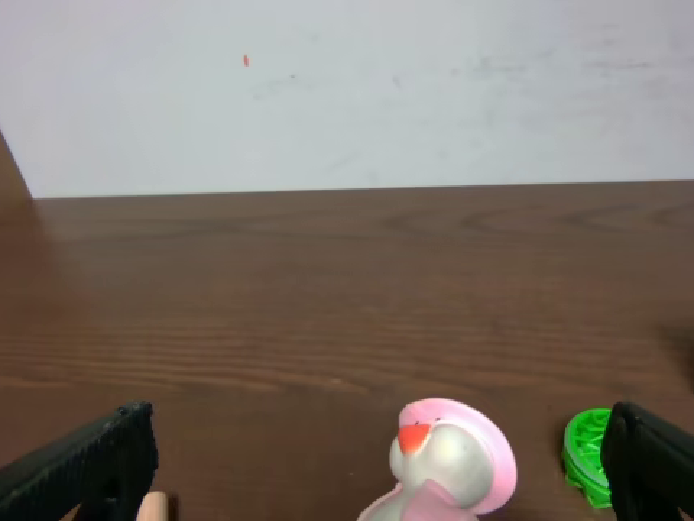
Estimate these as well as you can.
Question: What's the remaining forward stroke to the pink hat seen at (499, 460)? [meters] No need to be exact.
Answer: The pink hat seen at (499, 460) lies ahead of the gripper tips, along the gripper axis, by 0.09 m.

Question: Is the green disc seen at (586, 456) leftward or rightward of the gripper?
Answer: Relative to my fingers, the green disc seen at (586, 456) is on my right.

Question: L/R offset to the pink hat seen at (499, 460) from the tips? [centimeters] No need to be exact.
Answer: The side offset from the fingertips to the pink hat seen at (499, 460) works out to 6 cm to the right.

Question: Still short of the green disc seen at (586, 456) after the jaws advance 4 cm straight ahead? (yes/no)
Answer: yes

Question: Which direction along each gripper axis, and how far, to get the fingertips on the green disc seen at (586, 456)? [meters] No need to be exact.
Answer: In the gripper's frame, the offset from the fingertips to the green disc seen at (586, 456) is 0.11 m to the right, 0.13 m down and 0.11 m forward.

